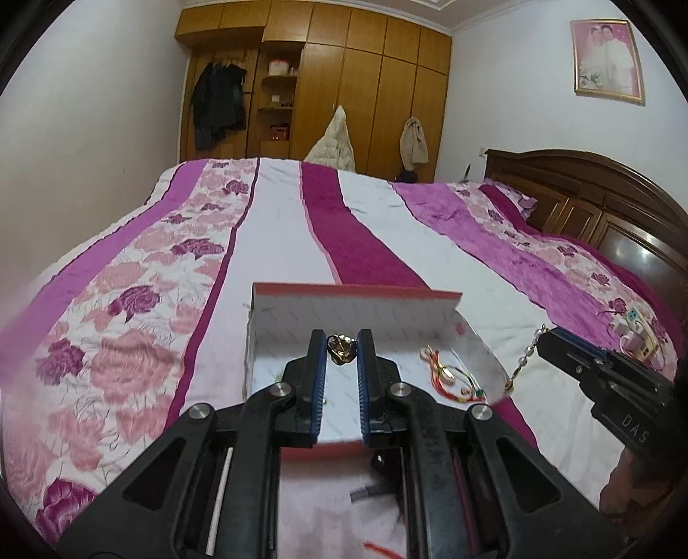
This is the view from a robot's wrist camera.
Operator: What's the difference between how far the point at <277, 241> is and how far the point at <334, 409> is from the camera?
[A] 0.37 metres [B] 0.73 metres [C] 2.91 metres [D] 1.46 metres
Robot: A
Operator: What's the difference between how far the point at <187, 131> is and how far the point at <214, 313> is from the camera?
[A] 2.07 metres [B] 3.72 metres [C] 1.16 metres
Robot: A
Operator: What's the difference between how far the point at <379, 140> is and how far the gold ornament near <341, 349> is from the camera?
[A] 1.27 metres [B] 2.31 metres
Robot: B
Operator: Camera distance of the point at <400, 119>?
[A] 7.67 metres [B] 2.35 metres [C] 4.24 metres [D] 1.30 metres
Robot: B
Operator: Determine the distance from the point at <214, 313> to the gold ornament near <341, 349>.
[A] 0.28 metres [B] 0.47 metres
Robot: A
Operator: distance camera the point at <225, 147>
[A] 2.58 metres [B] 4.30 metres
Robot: A
